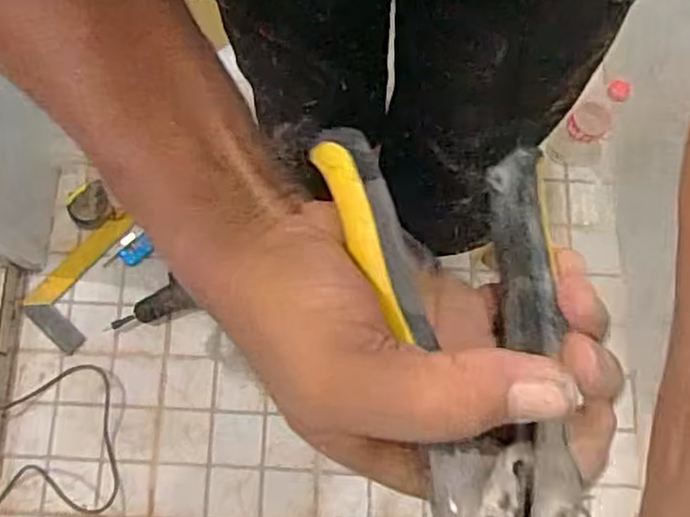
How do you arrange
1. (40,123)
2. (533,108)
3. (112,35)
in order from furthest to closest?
(40,123) → (533,108) → (112,35)

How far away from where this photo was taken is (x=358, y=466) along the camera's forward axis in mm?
228

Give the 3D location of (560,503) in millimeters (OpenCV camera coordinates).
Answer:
(67, 78, 231)

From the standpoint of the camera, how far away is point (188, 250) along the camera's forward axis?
0.24 m

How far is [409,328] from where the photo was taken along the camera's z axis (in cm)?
22.6

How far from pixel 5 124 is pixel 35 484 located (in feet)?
1.80

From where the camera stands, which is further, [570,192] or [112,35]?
[570,192]

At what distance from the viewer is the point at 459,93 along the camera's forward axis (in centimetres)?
63.7

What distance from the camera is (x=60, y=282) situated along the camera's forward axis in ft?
3.81

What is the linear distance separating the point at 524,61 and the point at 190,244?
1.482 ft

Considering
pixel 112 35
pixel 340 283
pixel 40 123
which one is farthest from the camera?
pixel 40 123

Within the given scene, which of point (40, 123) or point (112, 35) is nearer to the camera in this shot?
point (112, 35)

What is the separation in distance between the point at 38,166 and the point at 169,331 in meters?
0.36

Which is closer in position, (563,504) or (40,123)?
(563,504)

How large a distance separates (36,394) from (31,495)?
15.3 centimetres

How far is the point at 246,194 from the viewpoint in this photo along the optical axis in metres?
0.26

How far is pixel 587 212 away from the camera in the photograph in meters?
1.26

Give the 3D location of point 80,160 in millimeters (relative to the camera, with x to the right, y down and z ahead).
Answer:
(-471, -175, 1217)

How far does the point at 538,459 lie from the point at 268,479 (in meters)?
0.93

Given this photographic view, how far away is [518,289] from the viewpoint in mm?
263

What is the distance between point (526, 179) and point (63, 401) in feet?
3.32

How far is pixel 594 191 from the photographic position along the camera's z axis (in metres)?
1.26

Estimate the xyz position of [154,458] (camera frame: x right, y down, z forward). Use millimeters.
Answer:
(-303, 313, 1091)
